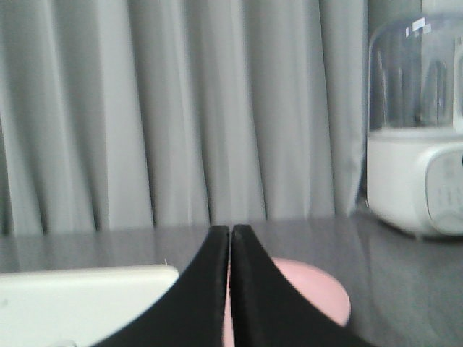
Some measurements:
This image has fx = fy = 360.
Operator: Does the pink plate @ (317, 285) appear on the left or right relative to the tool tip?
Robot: Right.
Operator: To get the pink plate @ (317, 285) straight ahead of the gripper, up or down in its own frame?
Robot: Down.
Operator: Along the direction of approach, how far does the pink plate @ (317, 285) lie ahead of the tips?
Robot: 0.261 m.
